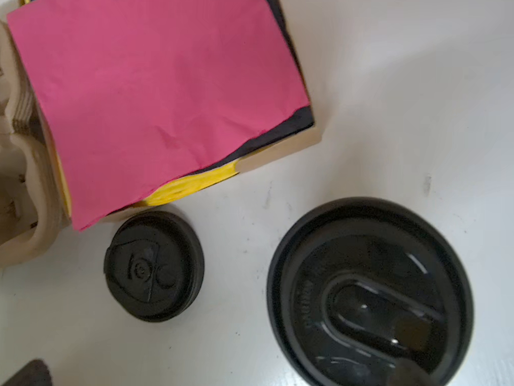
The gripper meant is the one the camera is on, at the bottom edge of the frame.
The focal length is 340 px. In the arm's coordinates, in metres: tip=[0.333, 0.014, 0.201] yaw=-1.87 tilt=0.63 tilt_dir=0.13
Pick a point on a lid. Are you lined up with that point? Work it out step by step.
Lid: at (371, 306)
Where the gripper would land if lowered straight down: (264, 309)
Error right in the picture ~ 0.047 m
Error up in the picture ~ 0.006 m
Picture right, in the arm's axes = (cos(yaw), sin(yaw)) = (cos(-1.87), sin(-1.87)) = (-0.295, -0.956)
Picture up, in the arm's axes = (-sin(yaw), cos(yaw)) = (0.956, -0.295)
Move = error right * picture right + error up * picture up = 0.047 * (-0.295, -0.956) + 0.006 * (0.956, -0.295) = (-0.008, -0.047) m
Goal = tip + move = (0.333, 0.014) + (-0.008, -0.047) = (0.325, -0.033) m
Length of the move = sqrt((-0.008)**2 + (-0.047)**2) = 0.048 m
Lined up (within 0.02 m)? 0.048 >= 0.02, so no
